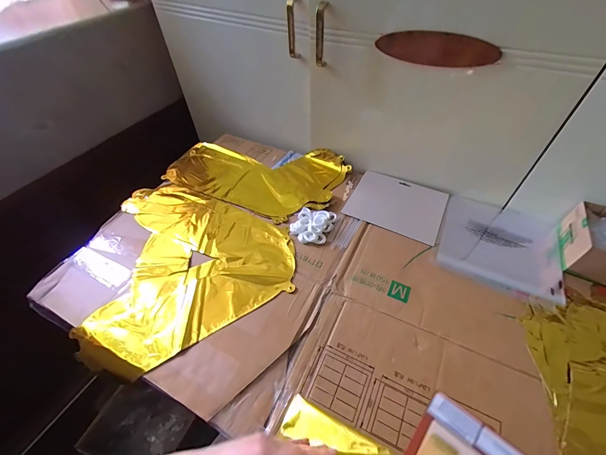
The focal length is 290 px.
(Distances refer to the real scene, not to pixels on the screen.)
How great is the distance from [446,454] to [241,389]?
0.269 m

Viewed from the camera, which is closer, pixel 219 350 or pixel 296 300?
pixel 219 350

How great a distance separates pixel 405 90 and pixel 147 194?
619mm

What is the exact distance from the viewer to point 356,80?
59.3cm

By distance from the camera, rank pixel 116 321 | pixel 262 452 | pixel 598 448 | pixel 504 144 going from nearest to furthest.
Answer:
1. pixel 262 452
2. pixel 598 448
3. pixel 116 321
4. pixel 504 144

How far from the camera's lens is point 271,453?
279mm

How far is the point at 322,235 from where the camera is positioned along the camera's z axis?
56.2cm

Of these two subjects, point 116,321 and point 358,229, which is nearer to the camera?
point 116,321

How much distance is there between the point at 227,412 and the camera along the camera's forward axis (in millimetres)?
385

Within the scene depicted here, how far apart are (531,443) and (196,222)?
62.1 cm

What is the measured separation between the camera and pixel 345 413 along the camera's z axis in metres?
0.380

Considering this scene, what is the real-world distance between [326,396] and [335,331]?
8.9 cm

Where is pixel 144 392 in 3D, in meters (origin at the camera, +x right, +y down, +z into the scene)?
(-0.457, 0.477, 0.829)

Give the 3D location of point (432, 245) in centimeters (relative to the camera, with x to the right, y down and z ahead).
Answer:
(24.9, 3.5, 55.1)

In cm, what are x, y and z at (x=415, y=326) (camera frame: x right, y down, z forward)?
(17.6, 15.4, 44.6)

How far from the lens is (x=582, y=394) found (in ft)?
1.240

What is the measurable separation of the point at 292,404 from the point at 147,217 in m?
0.477

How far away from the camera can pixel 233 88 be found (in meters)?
1.126

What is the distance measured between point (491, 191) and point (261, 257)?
0.521m

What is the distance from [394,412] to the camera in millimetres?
379

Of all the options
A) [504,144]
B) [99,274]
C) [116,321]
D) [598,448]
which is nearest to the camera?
[598,448]

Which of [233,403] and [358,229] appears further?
[358,229]

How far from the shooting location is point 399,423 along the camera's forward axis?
37.0cm
